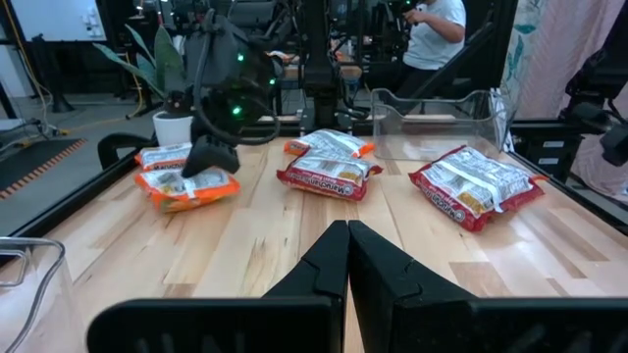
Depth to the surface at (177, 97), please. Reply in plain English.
About 638 millimetres.
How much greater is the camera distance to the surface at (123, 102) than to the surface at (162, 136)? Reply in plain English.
Estimated 4079 millimetres.
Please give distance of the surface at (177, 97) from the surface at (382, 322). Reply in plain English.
Just about 673 millimetres.
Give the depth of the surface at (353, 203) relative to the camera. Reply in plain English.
487 millimetres.
